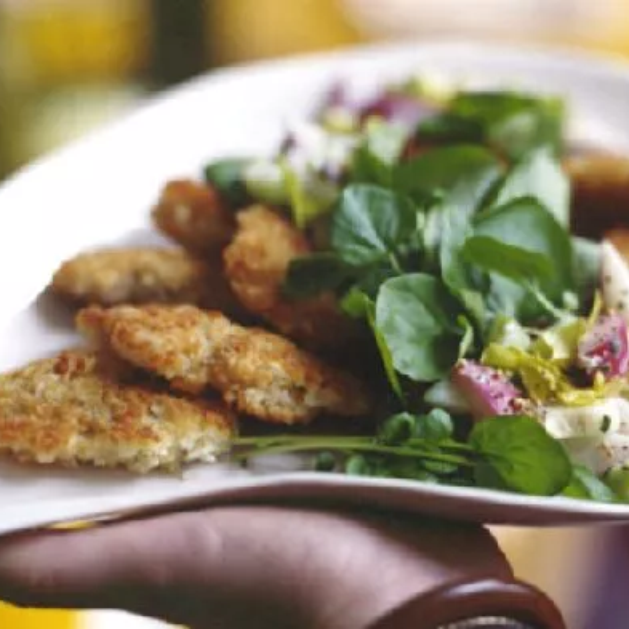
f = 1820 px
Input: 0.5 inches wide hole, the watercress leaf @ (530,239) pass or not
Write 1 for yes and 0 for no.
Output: 0
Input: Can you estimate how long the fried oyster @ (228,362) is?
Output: Roughly 3 inches
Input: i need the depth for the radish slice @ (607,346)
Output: Roughly 19 inches
